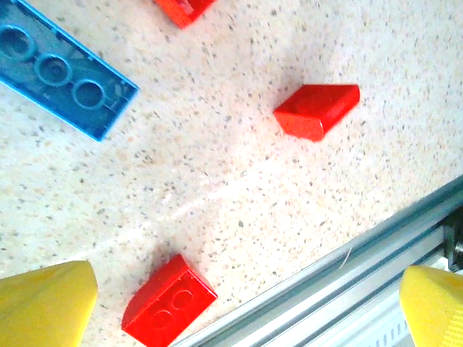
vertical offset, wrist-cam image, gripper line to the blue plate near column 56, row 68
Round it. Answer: up by 5 centimetres
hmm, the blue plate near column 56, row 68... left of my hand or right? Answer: left
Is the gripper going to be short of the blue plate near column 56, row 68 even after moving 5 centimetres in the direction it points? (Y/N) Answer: Y
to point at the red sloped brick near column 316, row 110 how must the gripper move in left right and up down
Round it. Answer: right by 4 centimetres, then up by 2 centimetres
